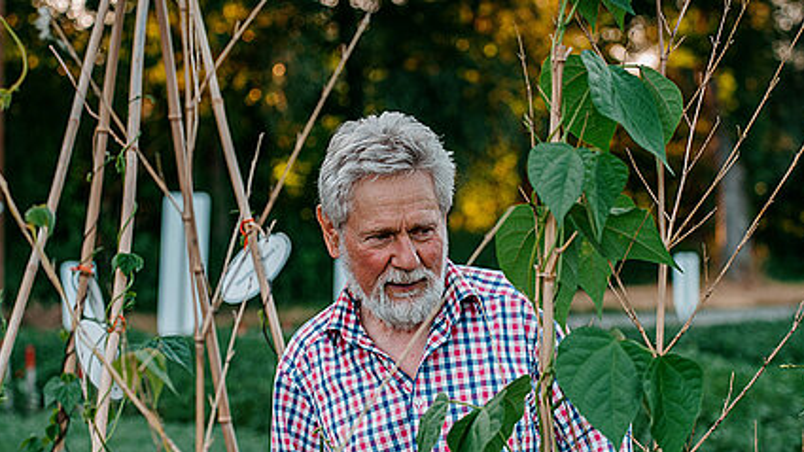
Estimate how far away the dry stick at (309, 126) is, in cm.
135.4
